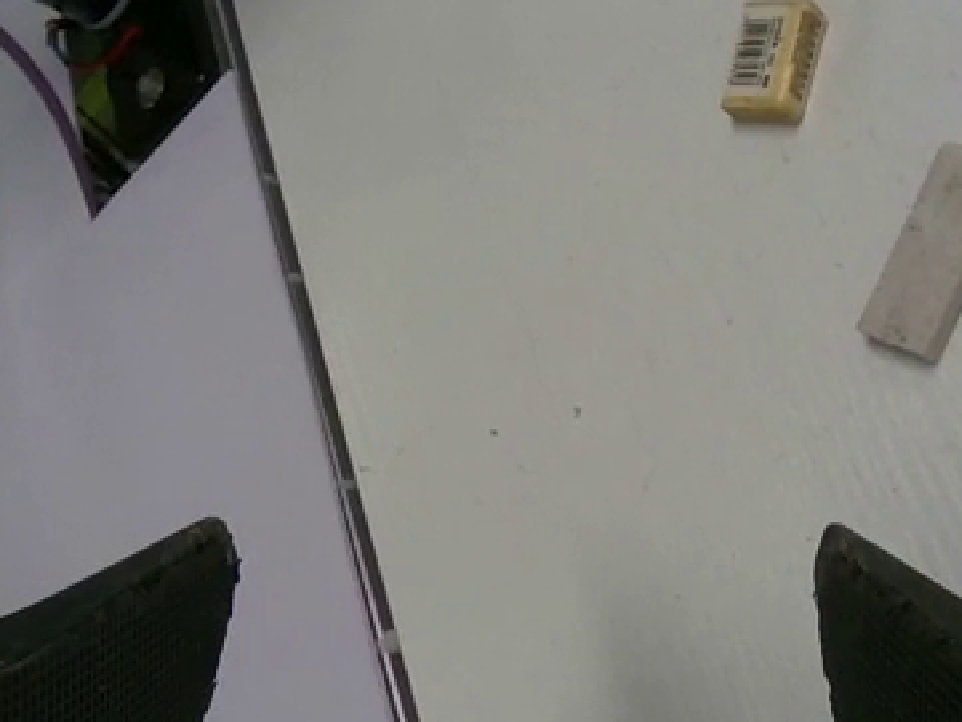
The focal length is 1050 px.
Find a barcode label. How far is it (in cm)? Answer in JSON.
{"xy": [763, 30], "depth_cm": 30.3}
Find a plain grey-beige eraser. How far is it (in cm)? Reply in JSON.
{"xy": [942, 254], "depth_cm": 26.6}
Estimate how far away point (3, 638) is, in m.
0.100
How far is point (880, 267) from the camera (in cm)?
28.6
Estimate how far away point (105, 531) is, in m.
0.496
